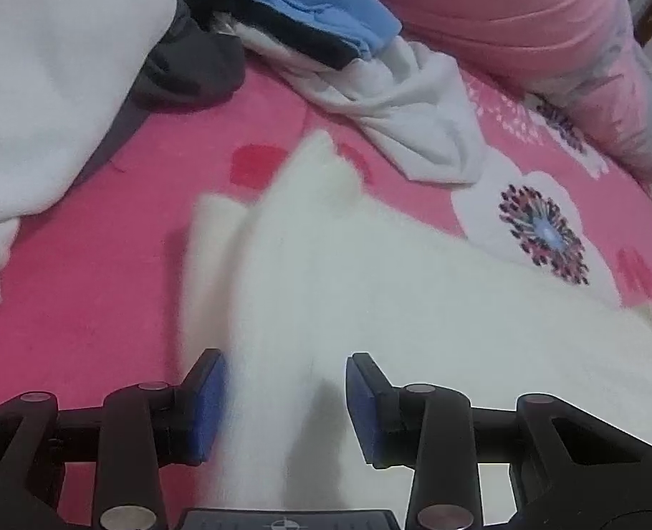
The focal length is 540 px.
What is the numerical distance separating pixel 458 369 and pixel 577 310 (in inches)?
6.11

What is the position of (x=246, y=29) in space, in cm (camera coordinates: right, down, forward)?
(-5.6, -16.9, 35.9)

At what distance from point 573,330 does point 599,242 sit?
0.981ft

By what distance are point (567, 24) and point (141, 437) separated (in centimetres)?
71.1

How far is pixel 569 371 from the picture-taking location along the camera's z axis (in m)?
0.271

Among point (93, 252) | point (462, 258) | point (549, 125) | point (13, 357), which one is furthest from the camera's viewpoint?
point (549, 125)

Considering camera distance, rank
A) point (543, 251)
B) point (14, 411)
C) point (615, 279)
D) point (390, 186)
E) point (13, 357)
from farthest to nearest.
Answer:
point (615, 279)
point (543, 251)
point (390, 186)
point (13, 357)
point (14, 411)

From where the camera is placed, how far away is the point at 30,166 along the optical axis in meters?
0.182

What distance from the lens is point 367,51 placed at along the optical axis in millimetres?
381

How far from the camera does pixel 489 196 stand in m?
0.456

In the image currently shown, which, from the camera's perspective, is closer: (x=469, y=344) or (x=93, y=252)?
(x=93, y=252)

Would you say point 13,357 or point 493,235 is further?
point 493,235

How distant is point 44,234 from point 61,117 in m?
0.050

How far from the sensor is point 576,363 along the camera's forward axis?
285mm

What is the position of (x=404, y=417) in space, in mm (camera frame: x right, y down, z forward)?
(16, 31, 104)

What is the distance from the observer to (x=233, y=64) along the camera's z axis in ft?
1.064

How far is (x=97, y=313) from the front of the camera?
0.185 metres

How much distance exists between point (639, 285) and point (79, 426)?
24.59 inches

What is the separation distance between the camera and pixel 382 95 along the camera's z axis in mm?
392

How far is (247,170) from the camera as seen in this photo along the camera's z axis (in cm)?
29.9

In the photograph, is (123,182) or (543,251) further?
(543,251)

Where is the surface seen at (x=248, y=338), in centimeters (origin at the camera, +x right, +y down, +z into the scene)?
(-2.5, 2.3, 17.0)

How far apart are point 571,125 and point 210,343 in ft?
2.841
